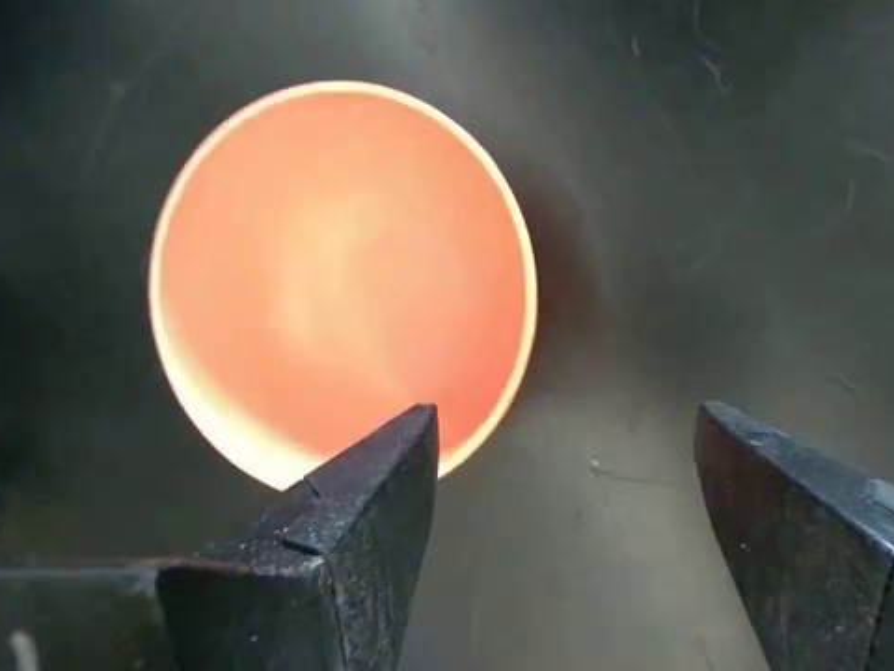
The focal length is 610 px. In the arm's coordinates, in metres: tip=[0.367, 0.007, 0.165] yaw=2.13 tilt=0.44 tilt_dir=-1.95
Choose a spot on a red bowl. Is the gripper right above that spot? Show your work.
Red bowl: pixel (343, 280)
Going straight down, the gripper lands at: (651, 372)
Error right in the image ~ -0.140 m
Error up in the image ~ 0.043 m
Image right, in the arm's axes = (cos(yaw), sin(yaw)) = (cos(2.13), sin(2.13)) = (-0.531, 0.848)
Image up, in the arm's axes = (-sin(yaw), cos(yaw)) = (-0.848, -0.531)
Move = error right * image right + error up * image up = -0.140 * (-0.531, 0.848) + 0.043 * (-0.848, -0.531) = (0.038, -0.142) m
Target = tip + move = (0.367, 0.007) + (0.038, -0.142) = (0.405, -0.135) m
Distance to move = sqrt(0.038**2 + (-0.142)**2) = 0.147 m
Lined up (within 0.02 m)? 0.147 >= 0.02, so no
